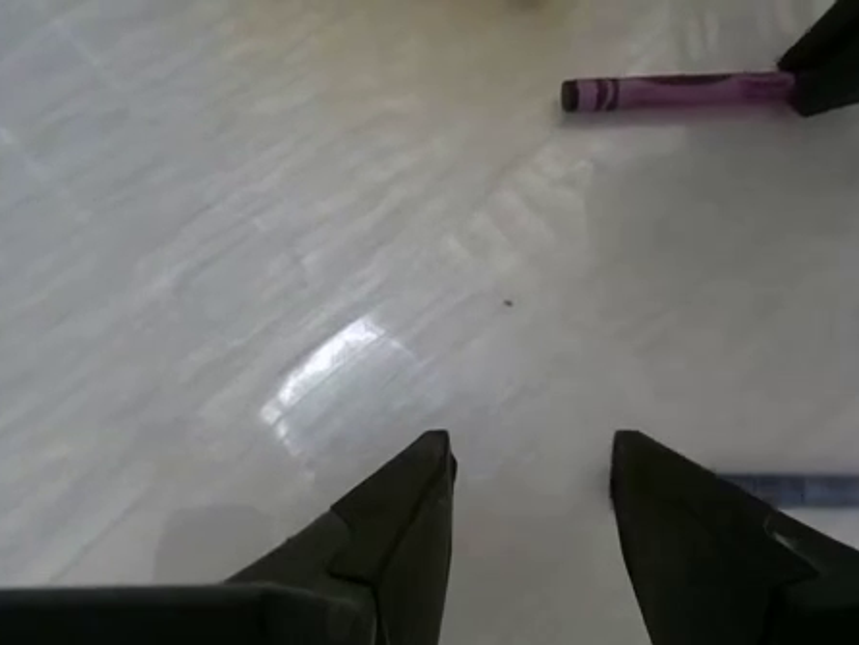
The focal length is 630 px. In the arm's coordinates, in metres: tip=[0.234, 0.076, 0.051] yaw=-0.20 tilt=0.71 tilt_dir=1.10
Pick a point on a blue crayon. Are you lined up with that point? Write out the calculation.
Blue crayon: pixel (836, 491)
Going straight down, the gripper lands at: (478, 490)
Offset right in the picture ≈ 0.093 m
Offset up in the picture ≈ 0.000 m
Picture right, in the arm's axes = (cos(yaw), sin(yaw)) = (cos(-0.20), sin(-0.20)) = (0.980, -0.199)
Picture up, in the arm's axes = (-sin(yaw), cos(yaw)) = (0.199, 0.980)
Move = offset right × picture right + offset up × picture up = 0.093 × (0.980, -0.199) + 0.000 × (0.199, 0.980) = (0.091, -0.019) m
Target = tip + move = (0.234, 0.076) + (0.091, -0.019) = (0.325, 0.057) m
Length of the move = √(0.091² + (-0.019)²) = 0.093 m
Lined up (within 0.02 m)? 0.093 ≥ 0.02, so no
